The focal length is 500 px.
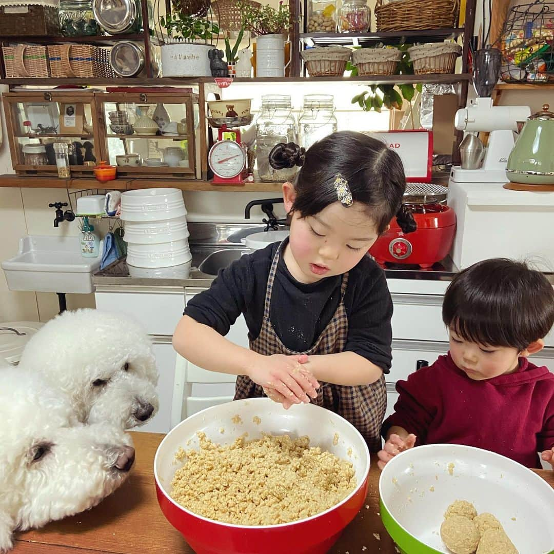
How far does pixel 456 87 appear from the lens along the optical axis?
2189mm

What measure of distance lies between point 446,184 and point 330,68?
0.71 meters

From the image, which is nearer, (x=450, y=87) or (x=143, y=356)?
(x=143, y=356)

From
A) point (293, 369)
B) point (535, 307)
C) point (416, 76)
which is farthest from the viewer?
point (416, 76)

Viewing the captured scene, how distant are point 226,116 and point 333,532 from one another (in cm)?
187

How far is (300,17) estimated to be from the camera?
202 centimetres

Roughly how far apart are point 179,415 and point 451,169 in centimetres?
158

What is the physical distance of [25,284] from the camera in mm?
2209

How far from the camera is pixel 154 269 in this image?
6.70 feet

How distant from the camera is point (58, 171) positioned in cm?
227

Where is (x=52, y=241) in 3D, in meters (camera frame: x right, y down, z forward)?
(-1.17, -0.19, 2.58)

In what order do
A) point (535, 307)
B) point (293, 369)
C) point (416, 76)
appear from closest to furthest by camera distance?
point (293, 369)
point (535, 307)
point (416, 76)

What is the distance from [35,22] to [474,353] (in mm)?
2185

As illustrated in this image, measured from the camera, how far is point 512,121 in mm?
1888

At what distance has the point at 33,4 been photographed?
2076mm

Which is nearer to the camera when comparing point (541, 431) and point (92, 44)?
point (541, 431)

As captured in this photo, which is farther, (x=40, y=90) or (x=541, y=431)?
(x=40, y=90)

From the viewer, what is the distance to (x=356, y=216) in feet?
2.45

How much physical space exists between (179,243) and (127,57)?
32.4 inches

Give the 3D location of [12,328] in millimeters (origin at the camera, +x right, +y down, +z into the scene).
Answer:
(-1247, 240, 2334)

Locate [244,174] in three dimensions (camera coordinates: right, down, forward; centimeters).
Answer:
(-15, -46, 223)

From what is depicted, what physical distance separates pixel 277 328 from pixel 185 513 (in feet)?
1.58

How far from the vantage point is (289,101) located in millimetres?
2199
